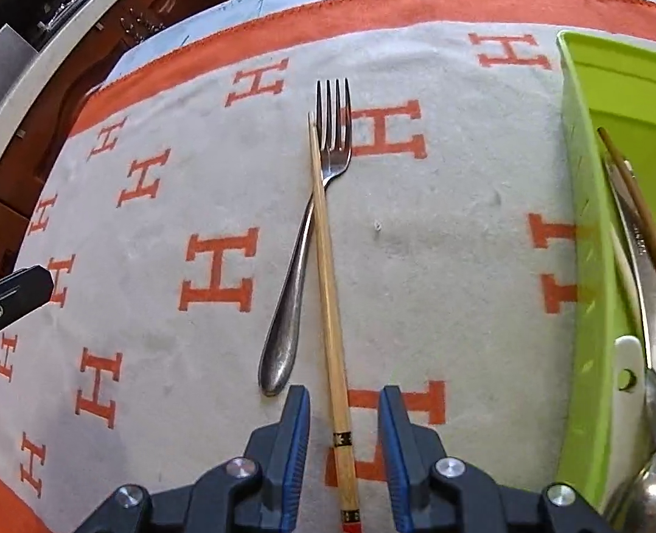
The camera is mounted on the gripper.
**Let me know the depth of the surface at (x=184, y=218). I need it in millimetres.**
I'd estimate 212 mm.

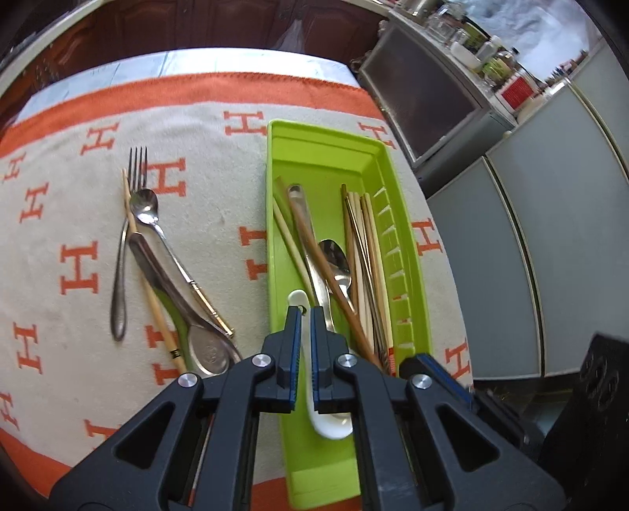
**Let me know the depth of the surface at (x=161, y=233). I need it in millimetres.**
I'd estimate 168 mm.

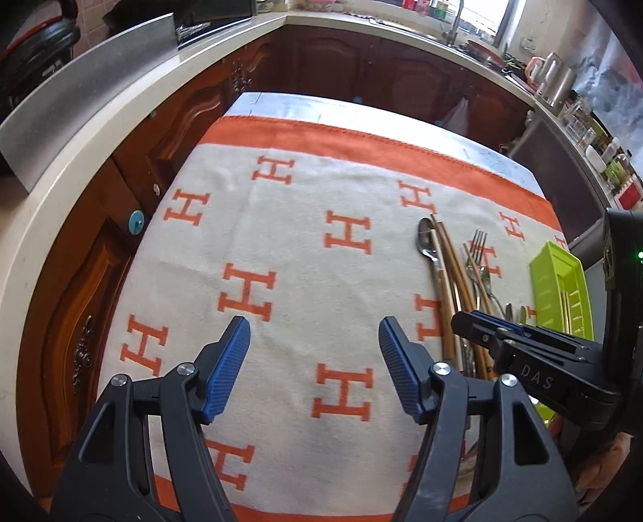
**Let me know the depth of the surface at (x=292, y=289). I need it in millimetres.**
I'd estimate 208 mm.

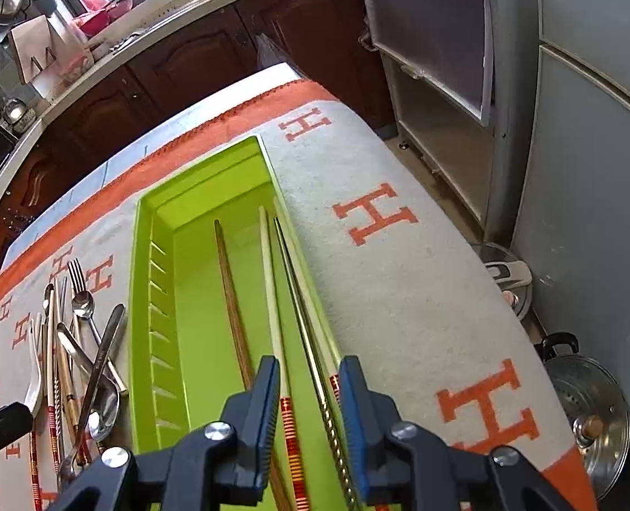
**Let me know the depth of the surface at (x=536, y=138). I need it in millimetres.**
I'd estimate 475 mm.

